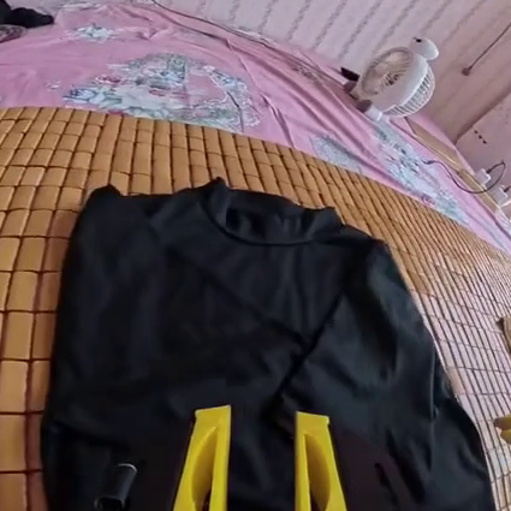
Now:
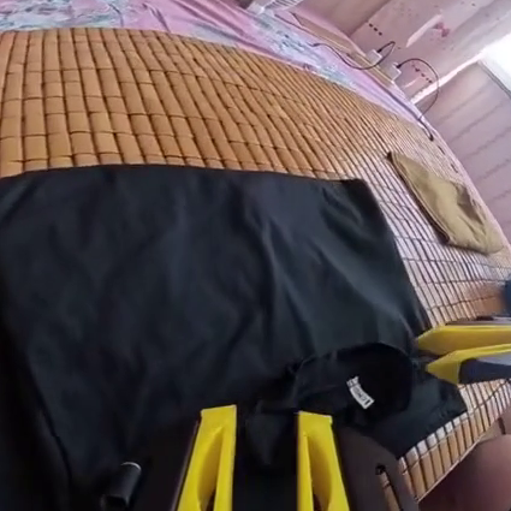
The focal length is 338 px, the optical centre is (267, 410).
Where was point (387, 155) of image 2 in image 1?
[499, 322]
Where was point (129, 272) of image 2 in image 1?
out of view
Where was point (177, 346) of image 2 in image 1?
out of view
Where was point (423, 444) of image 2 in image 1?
out of view
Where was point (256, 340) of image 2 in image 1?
out of view
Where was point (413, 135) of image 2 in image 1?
out of view
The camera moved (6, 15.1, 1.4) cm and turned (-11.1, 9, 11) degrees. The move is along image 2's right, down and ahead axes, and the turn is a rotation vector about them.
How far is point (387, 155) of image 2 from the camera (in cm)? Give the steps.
Match in image 1: (499, 322)
Lens distortion: too large to triangulate
Depth by eye ≈ 50.7 cm
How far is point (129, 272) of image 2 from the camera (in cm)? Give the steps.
Match in image 1: out of view, so can't triangulate
Depth by eye ≈ 21.2 cm
